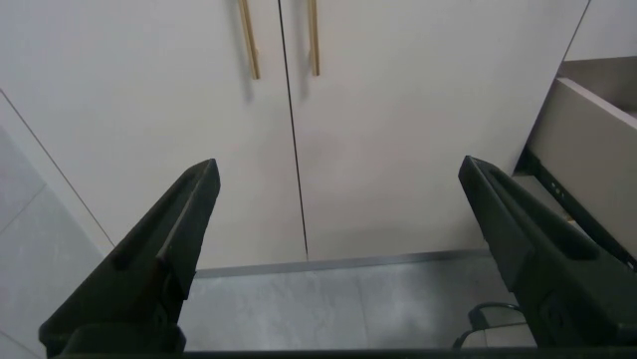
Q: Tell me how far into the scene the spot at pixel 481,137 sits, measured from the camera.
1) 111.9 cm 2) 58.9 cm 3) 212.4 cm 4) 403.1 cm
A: 2)
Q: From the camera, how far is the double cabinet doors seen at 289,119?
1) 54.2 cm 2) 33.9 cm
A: 1)
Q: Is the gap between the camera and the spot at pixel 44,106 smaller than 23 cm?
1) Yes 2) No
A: 2)
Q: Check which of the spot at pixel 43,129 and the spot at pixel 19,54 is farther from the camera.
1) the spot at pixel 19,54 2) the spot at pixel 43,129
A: 2)
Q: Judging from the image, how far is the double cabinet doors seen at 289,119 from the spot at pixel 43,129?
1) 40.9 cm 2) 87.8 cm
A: 1)
